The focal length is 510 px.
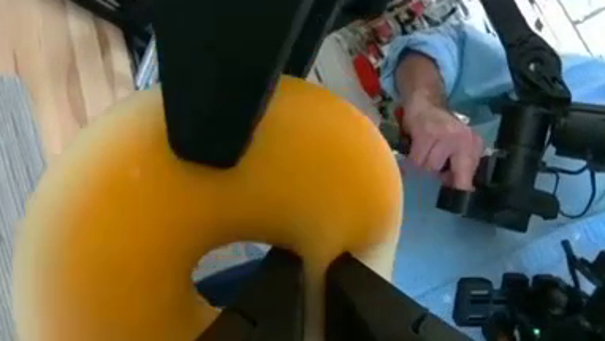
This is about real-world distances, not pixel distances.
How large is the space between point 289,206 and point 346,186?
0.011 m

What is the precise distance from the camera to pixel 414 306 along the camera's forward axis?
7.7 cm

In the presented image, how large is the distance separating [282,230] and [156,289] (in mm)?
26

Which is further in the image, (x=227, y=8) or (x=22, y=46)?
(x=22, y=46)

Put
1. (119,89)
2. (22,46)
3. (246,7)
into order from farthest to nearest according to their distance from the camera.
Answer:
(119,89), (22,46), (246,7)

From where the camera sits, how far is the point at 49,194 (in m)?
0.088

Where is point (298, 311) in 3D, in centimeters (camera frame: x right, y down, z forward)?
(-0.1, 2.1, 7.6)

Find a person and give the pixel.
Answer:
(585, 221)

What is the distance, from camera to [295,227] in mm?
96

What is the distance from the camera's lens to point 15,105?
0.462 meters

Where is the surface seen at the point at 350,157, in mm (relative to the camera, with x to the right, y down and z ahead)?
(9, -2, 97)

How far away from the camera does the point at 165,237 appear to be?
90 mm

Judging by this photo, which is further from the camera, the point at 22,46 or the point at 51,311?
the point at 22,46

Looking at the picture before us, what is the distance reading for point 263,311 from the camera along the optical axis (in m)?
0.073

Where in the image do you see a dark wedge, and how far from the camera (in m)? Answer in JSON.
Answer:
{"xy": [219, 46], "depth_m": 0.081}

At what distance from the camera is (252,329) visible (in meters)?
0.068

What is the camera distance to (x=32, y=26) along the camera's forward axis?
52.9cm

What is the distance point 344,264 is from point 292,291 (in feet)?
0.055
